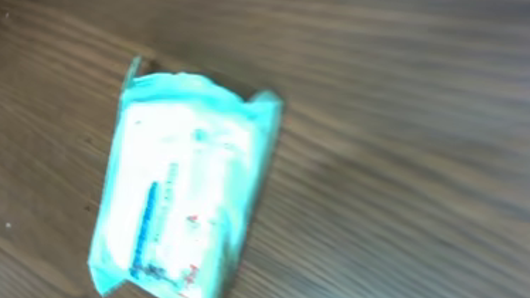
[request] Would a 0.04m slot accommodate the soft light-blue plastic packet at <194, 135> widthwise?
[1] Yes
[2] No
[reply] [2] No
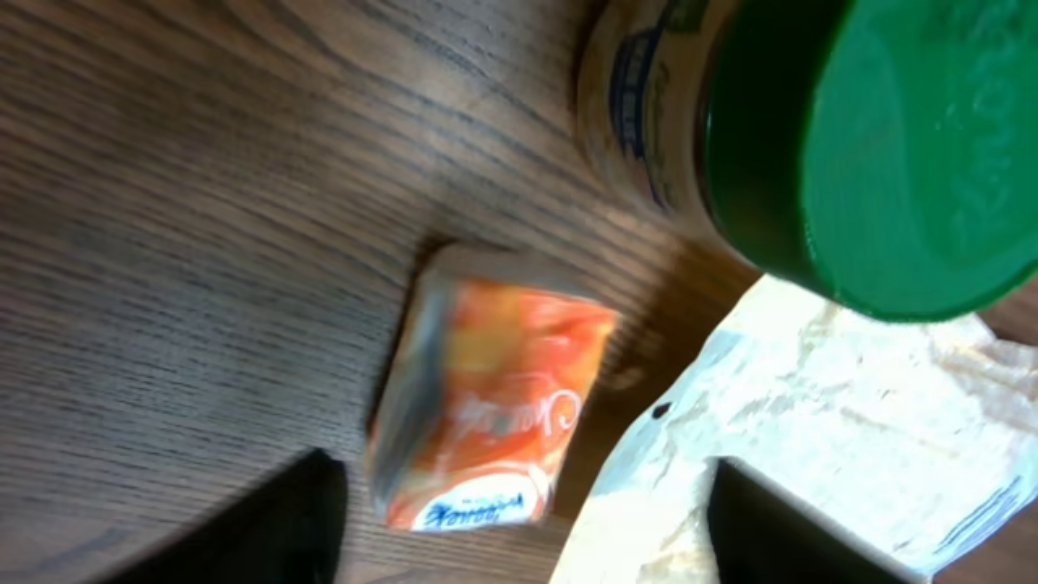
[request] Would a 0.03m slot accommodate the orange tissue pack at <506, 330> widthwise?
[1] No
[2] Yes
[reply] [1] No
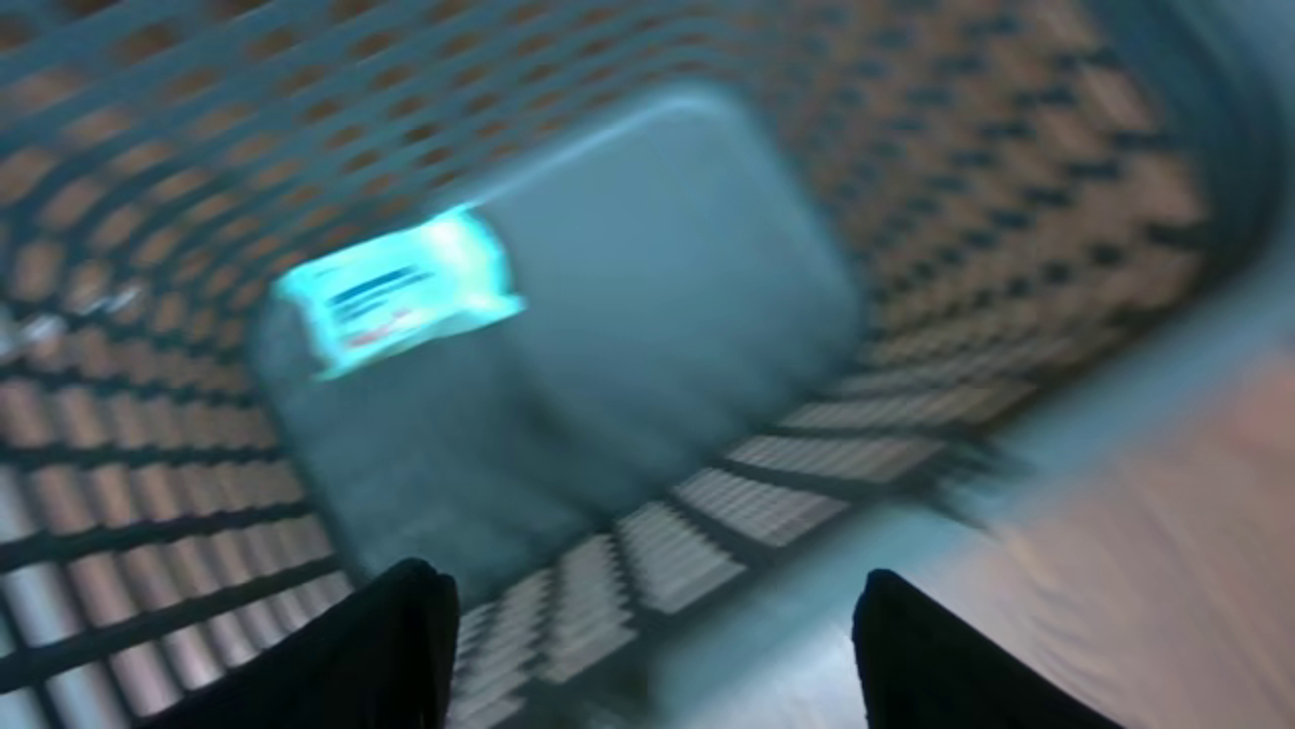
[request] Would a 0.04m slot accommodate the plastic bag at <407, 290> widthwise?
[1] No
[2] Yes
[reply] [1] No
